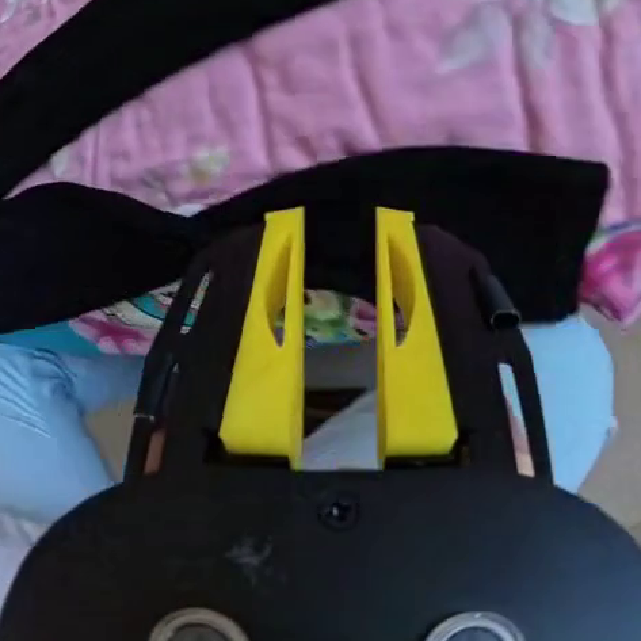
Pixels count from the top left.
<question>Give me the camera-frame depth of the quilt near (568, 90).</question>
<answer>It's about 5.7 inches away.</answer>
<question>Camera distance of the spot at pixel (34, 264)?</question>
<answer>The camera is 12.2 inches from the spot at pixel (34, 264).</answer>
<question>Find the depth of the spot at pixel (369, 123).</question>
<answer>Its depth is about 7.2 inches.</answer>
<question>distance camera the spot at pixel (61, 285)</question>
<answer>About 12.1 inches from the camera.</answer>
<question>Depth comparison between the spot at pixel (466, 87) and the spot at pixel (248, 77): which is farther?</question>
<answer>That would be the spot at pixel (248, 77).</answer>
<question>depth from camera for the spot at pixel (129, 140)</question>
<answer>I'd say 9.8 inches.</answer>
